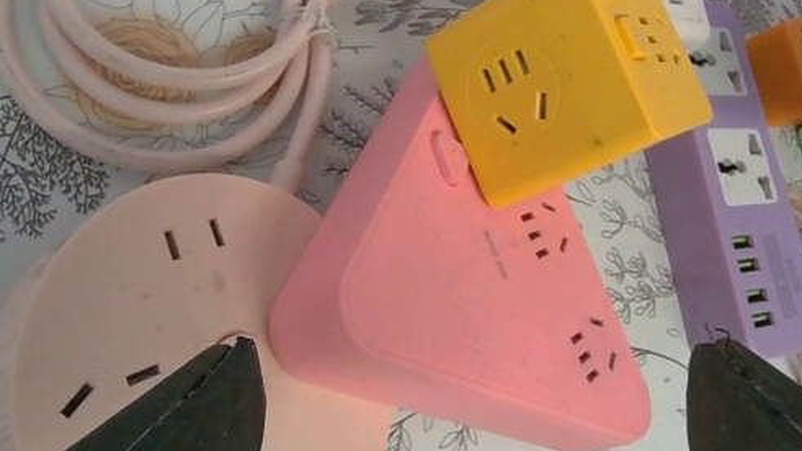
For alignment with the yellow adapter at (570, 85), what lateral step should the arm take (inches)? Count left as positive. -1.1
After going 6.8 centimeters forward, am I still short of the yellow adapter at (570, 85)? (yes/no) Yes
